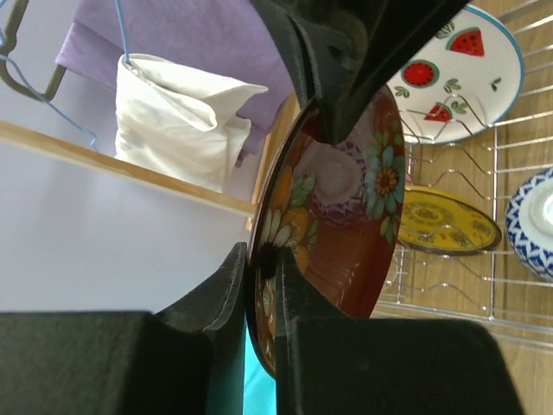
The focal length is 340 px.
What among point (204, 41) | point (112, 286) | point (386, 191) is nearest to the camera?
point (386, 191)

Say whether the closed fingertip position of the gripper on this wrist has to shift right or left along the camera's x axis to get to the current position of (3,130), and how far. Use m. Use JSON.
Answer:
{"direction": "left", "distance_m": 0.289}

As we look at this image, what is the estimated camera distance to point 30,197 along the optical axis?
19.24 inches

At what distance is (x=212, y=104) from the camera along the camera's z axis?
40.5 centimetres

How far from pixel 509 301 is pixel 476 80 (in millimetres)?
239

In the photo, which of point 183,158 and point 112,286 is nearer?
point 183,158

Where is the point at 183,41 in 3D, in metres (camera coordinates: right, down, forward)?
(-0.139, -0.247, 0.490)

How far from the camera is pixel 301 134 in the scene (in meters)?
0.129

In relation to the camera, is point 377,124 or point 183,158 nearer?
point 377,124

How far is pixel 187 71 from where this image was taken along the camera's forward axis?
0.392 metres

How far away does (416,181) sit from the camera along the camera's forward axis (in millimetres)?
481

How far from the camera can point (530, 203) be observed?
30.3 centimetres

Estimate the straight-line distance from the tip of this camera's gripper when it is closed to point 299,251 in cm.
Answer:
2.4

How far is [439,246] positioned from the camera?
0.418m

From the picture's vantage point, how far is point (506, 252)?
0.370m

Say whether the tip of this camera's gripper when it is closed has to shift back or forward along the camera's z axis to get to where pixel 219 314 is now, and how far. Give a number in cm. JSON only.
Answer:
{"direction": "back", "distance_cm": 7.1}

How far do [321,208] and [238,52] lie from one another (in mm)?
439

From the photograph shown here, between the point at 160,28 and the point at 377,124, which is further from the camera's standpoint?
the point at 160,28

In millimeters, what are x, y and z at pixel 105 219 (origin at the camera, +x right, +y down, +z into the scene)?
(-283, 12, 550)

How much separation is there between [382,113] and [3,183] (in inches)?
20.68

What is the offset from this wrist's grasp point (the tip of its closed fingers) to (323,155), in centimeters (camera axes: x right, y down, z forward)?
(2.8, -4.6, 1.6)

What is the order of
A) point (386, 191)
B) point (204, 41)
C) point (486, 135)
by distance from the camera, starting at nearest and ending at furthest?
point (386, 191) < point (486, 135) < point (204, 41)

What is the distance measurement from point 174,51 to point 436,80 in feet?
1.181

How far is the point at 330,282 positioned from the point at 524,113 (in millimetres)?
364

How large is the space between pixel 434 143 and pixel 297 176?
37.1 centimetres

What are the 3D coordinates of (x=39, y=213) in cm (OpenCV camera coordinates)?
(-35.5, 0.4, 49.6)

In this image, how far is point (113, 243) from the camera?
21.95 inches
